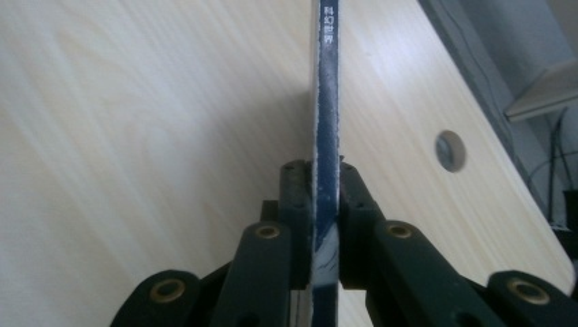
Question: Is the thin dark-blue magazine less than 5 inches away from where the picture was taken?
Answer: yep

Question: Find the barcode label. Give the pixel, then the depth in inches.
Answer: I can't answer that: there isn't a barcode label in the photo.

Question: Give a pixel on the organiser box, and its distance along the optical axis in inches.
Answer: I can't spot any organiser box.

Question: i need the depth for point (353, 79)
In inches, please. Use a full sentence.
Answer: The depth at point (353, 79) is 12 inches.

